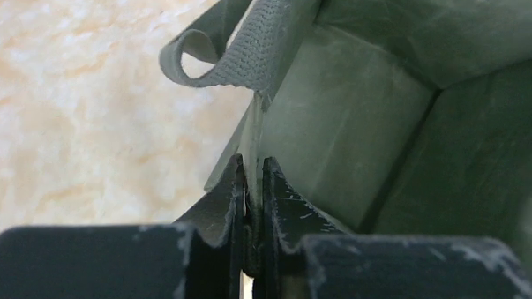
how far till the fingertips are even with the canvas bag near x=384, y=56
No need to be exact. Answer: 0.18 m.
